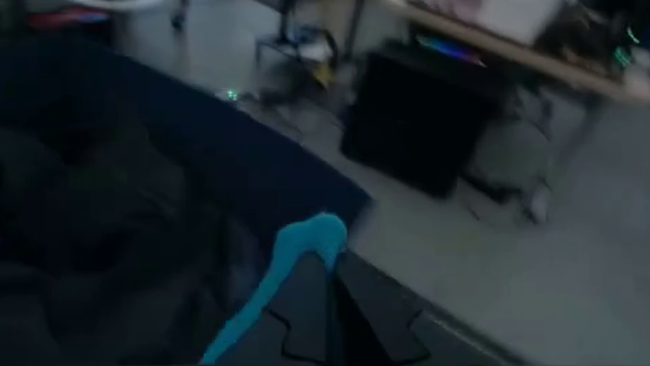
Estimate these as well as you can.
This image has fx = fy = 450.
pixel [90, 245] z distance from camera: 1 ft
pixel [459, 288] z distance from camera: 6 ft
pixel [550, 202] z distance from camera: 8 ft
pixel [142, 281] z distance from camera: 1 ft
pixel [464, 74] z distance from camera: 7 ft
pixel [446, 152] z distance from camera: 7 ft
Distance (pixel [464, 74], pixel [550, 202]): 3 ft
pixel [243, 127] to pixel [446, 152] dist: 6 ft
